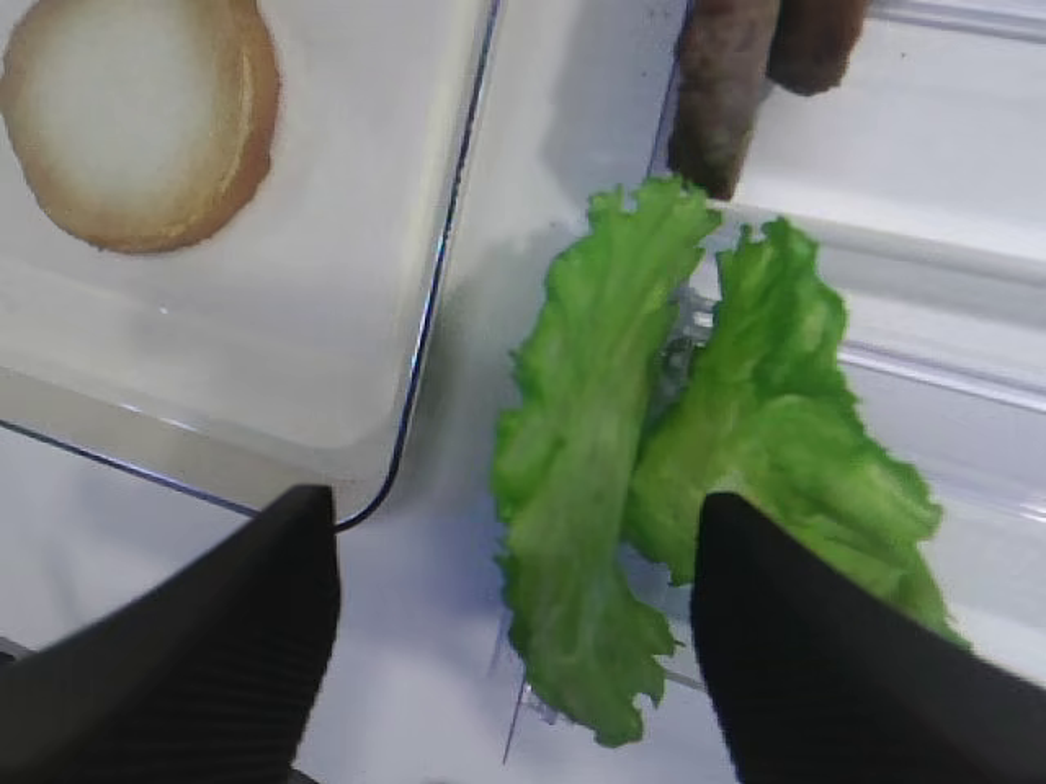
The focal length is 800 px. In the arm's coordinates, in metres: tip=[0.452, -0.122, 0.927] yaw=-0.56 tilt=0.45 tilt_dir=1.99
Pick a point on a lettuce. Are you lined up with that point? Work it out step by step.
Lettuce: pixel (687, 441)
Spot straight below the gripper: (539, 518)
Gap right in the image: about 0.013 m
Gap up in the image: about 0.001 m
Image right, in the arm's axes = (cos(yaw), sin(yaw)) = (cos(-0.56), sin(-0.56)) = (0.847, -0.531)
Image up, in the arm's axes = (-sin(yaw), cos(yaw)) = (0.531, 0.847)
Move = gap right * image right + gap up * image up = 0.013 * (0.847, -0.531) + 0.001 * (0.531, 0.847) = (0.012, -0.006) m
Goal = tip + move = (0.452, -0.122) + (0.012, -0.006) = (0.464, -0.128) m
Length of the move = sqrt(0.012^2 + (-0.006)^2) = 0.013 m
Lined up (within 0.02 m)? 0.013 < 0.02, so yes
